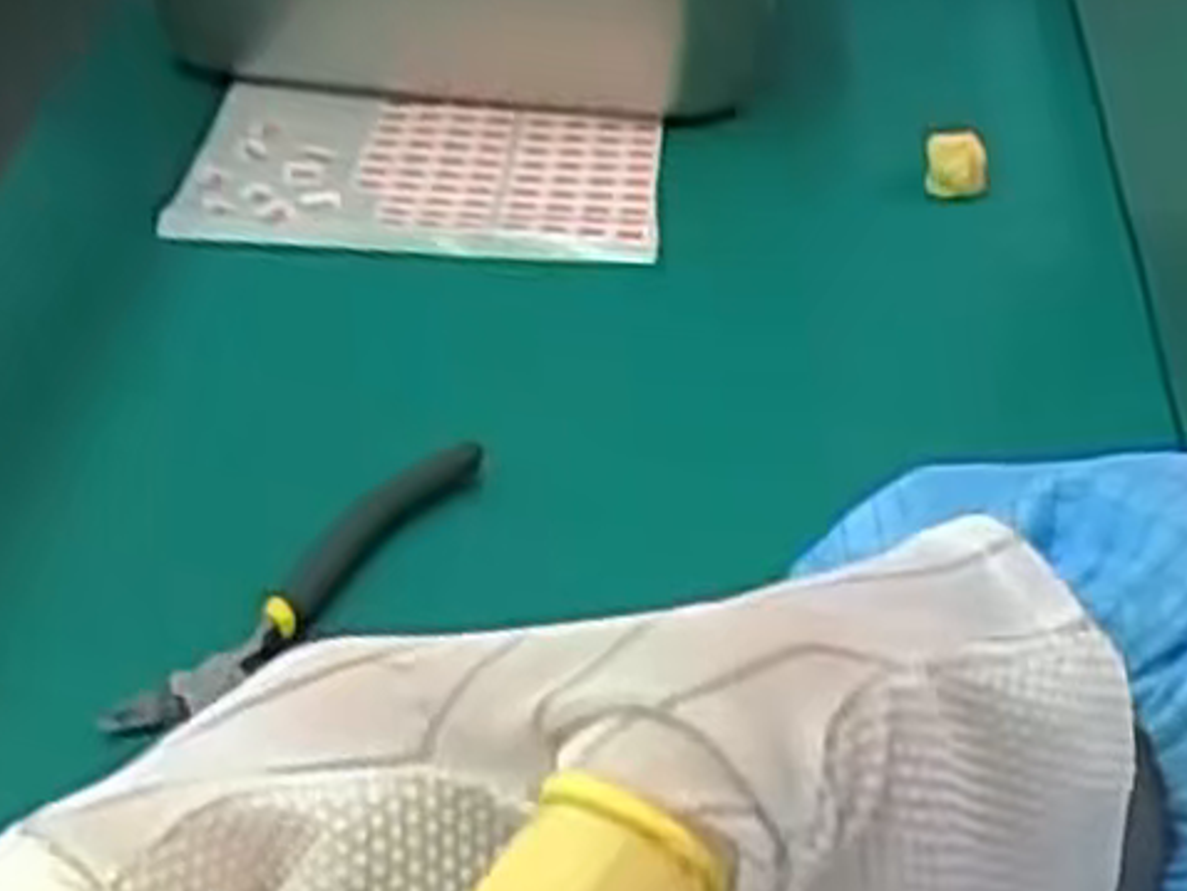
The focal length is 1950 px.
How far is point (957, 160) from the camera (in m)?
0.643
